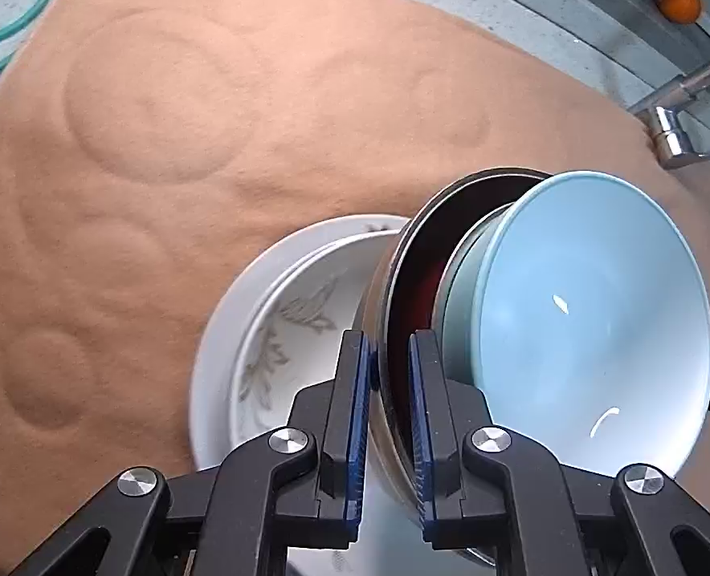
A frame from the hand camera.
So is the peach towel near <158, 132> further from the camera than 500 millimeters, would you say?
no
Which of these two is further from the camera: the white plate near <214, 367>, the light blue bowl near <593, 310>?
the white plate
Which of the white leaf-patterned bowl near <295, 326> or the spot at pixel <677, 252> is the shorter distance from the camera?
the spot at pixel <677, 252>
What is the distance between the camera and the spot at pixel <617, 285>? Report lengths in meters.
around 0.155 meters
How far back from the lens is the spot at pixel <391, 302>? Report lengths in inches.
around 5.2 inches
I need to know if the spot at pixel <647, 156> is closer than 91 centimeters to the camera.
yes
